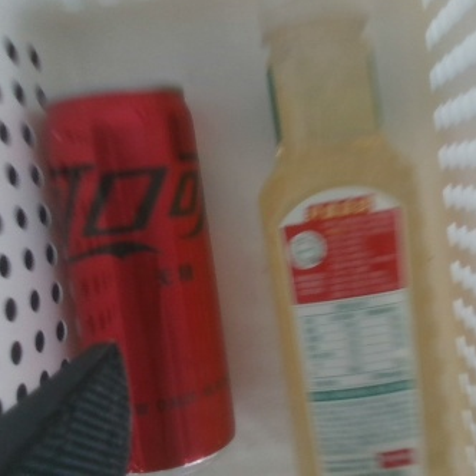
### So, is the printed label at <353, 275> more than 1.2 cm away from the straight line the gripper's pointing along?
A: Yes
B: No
A: Yes

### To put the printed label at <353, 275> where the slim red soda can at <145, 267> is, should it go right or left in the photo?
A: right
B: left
B: left

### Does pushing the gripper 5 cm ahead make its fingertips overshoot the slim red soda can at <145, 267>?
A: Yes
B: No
B: No

